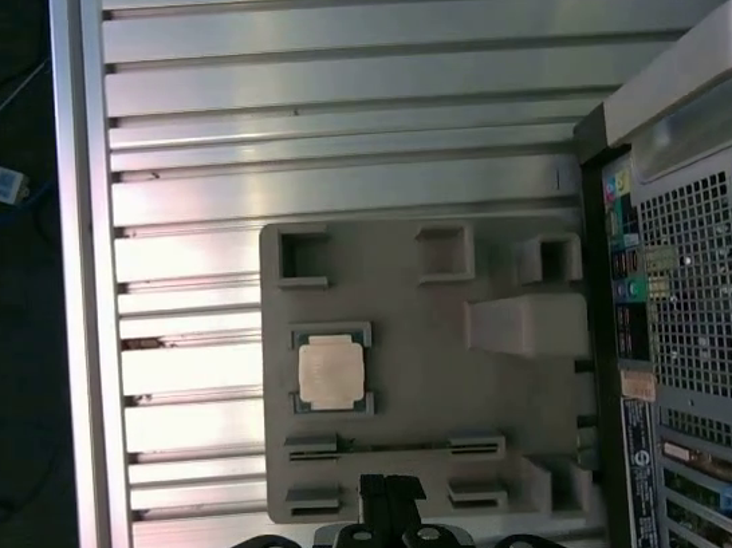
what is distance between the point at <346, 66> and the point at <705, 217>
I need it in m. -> 0.251 meters.
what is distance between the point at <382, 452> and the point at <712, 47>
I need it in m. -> 0.288 meters.
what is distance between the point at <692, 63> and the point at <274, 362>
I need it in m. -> 0.288 meters.
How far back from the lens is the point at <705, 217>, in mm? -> 272 millimeters.
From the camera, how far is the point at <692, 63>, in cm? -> 25.3 centimeters.
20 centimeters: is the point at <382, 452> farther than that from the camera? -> Yes.
